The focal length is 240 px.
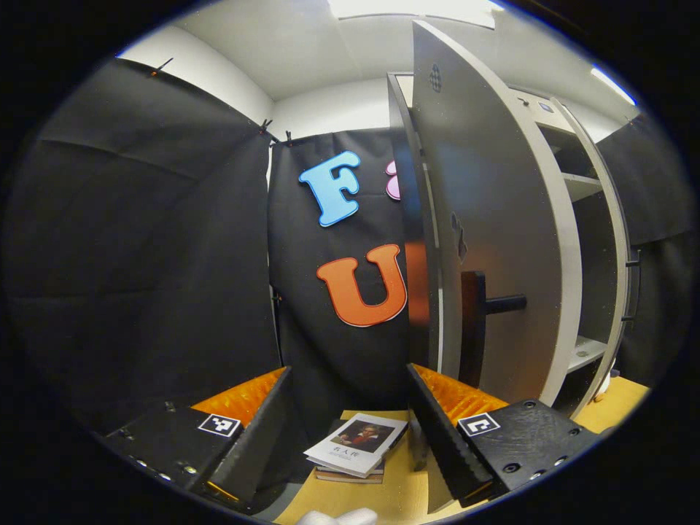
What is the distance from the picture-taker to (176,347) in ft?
1.504

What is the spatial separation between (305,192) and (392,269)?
0.516 metres

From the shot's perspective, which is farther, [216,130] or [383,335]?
[383,335]

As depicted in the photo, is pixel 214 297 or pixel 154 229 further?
pixel 214 297

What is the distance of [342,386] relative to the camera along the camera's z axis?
860mm

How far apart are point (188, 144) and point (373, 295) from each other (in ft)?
2.894

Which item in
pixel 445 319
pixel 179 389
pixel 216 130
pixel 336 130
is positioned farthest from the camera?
pixel 336 130

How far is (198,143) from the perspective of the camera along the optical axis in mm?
521

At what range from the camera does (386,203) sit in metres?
0.894

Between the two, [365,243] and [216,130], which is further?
[365,243]

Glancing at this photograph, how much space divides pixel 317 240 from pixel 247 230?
28.1 centimetres

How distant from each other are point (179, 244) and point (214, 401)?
59.8cm

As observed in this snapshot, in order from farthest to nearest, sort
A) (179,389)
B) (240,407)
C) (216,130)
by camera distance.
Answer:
(216,130), (179,389), (240,407)

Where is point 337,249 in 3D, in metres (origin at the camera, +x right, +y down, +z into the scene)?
(-0.047, -0.060, 0.915)

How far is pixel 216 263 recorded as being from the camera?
639 millimetres

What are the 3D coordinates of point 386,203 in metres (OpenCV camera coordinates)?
(0.146, -0.266, 0.894)

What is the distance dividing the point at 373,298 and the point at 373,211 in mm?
385

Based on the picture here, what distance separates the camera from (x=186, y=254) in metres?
0.530

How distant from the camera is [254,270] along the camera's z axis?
80.8 cm

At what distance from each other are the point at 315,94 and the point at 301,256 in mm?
1596

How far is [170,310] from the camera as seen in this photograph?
46.4 centimetres

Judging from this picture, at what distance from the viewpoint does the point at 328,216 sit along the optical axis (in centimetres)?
92.6

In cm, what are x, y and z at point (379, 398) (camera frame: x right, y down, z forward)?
(12.4, 64.9, 82.2)
